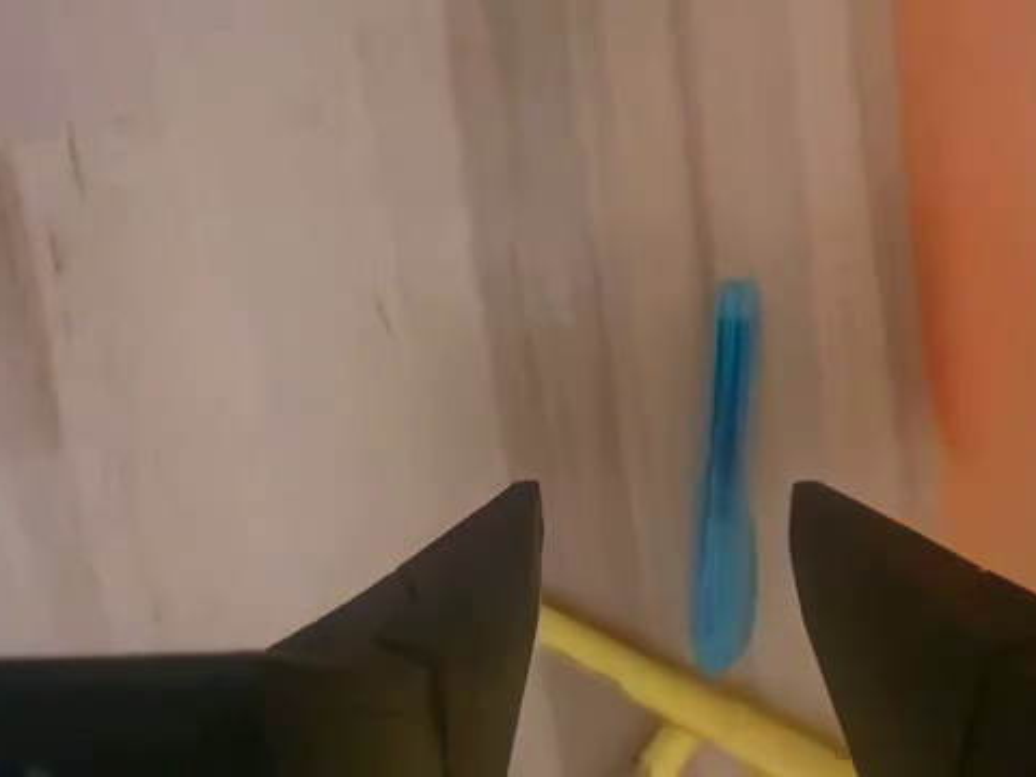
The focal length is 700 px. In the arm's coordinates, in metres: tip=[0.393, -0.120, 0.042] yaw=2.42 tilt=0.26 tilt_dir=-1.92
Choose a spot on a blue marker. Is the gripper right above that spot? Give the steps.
Blue marker: at (724, 473)
Spot straight below the gripper: (670, 444)
Gap right in the picture ≈ 0.012 m
Gap up in the picture ≈ -0.006 m
Picture right, in the arm's axes = (cos(yaw), sin(yaw)) = (cos(2.42), sin(2.42)) = (-0.751, 0.661)
Picture up, in the arm's axes = (-sin(yaw), cos(yaw)) = (-0.661, -0.751)
Move = gap right · picture right + gap up · picture up = 0.012 · (-0.751, 0.661) + (-0.006) · (-0.661, -0.751) = (-0.005, 0.012) m
New position = tip + move = (0.393, -0.120) + (-0.005, 0.012) = (0.388, -0.108) m
Length of the move = √((-0.005)² + 0.012²) = 0.013 m
Lined up (within 0.02 m)? 0.013 < 0.02, so yes
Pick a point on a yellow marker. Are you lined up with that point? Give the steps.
Yellow marker: at (676, 696)
Spot straight below the gripper: (670, 444)
Gap right in the picture ≈ 0.002 m
Gap up in the picture ≈ -0.061 m
Picture right, in the arm's axes = (cos(yaw), sin(yaw)) = (cos(2.42), sin(2.42)) = (-0.751, 0.661)
Picture up, in the arm's axes = (-sin(yaw), cos(yaw)) = (-0.661, -0.751)
Move = gap right · picture right + gap up · picture up = 0.002 · (-0.751, 0.661) + (-0.061) · (-0.661, -0.751) = (0.039, 0.047) m
New position = tip + move = (0.393, -0.120) + (0.039, 0.047) = (0.432, -0.073) m
Length of the move = √(0.039² + 0.047²) = 0.061 m
Lined up (within 0.02 m)? 0.061 ≥ 0.02, so no
